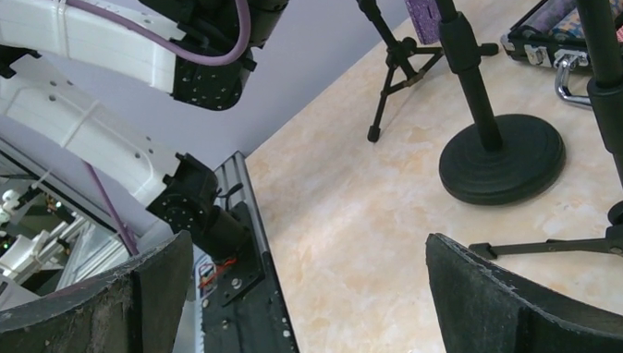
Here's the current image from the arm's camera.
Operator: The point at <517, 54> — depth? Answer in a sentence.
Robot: It's roughly 444 mm from the lens.
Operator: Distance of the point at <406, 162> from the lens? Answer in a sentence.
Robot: It's roughly 478 mm from the lens.
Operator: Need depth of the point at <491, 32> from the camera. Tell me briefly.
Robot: Close to 549 mm.
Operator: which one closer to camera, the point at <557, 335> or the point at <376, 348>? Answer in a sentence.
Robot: The point at <557, 335> is closer to the camera.
